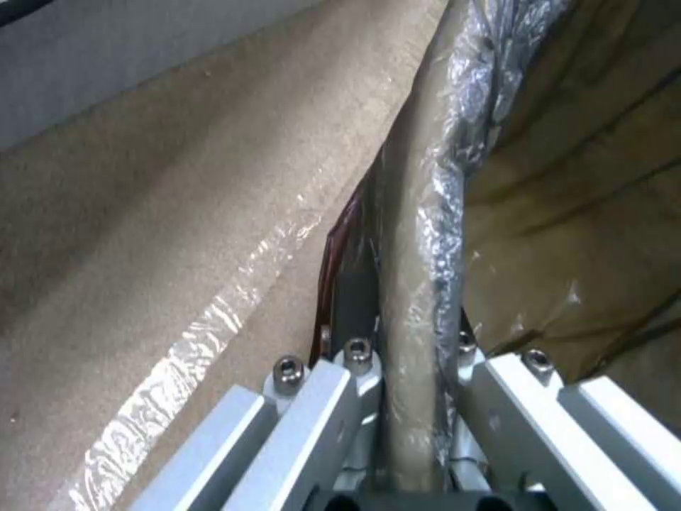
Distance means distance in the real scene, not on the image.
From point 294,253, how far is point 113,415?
22.9 centimetres

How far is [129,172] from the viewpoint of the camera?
37.4 centimetres

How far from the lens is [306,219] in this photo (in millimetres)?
471

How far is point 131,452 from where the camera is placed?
0.968 ft

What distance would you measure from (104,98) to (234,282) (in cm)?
20.9

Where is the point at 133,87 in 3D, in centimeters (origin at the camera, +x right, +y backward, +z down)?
(-23.6, -39.0, -14.4)

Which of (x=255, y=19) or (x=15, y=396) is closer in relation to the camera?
(x=15, y=396)

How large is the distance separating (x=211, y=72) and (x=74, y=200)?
208 millimetres

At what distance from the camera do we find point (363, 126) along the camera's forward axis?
58.1 cm

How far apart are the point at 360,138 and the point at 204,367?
36.4cm

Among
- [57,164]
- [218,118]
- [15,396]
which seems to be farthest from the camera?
[218,118]

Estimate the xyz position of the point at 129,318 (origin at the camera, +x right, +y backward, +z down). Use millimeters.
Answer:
(-201, -326, 45)

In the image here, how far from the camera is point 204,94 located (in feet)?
1.467

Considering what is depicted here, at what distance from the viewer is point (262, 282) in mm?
405

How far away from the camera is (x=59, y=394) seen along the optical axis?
28.5 cm

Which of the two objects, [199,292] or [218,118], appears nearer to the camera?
[199,292]

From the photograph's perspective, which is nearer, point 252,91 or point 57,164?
point 57,164

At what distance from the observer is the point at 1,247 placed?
0.987 feet

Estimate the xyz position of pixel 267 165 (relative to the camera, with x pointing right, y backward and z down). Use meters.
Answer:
(-0.098, -0.468, -0.092)

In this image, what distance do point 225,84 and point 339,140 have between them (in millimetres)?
178

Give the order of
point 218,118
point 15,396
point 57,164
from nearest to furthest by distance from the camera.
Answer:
point 15,396 → point 57,164 → point 218,118

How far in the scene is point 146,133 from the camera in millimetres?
396

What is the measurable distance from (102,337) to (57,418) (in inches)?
2.25
